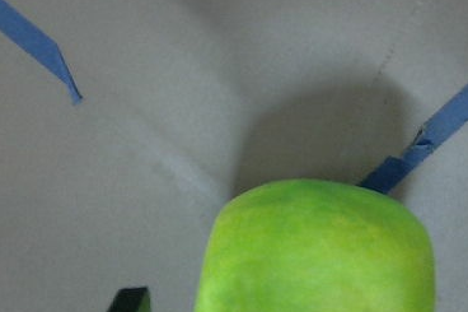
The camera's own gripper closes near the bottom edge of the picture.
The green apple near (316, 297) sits 0.5 cm from the gripper's fingertips.
